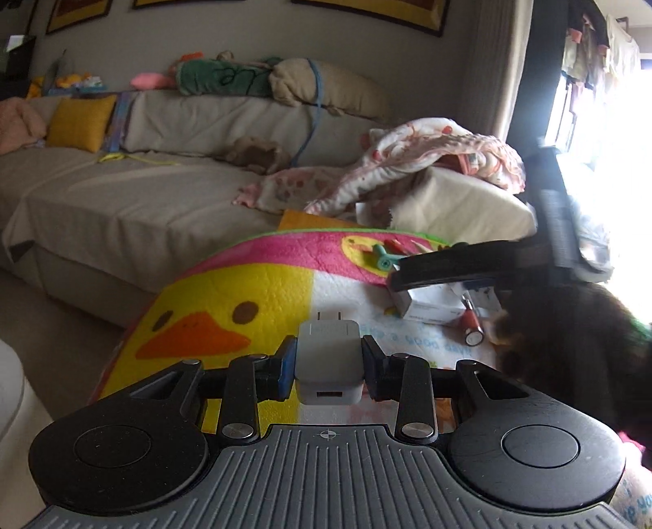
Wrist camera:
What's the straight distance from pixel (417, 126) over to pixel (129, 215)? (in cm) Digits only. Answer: 66.0
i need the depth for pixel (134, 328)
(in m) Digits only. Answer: 0.262
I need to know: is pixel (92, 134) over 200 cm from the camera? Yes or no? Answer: no
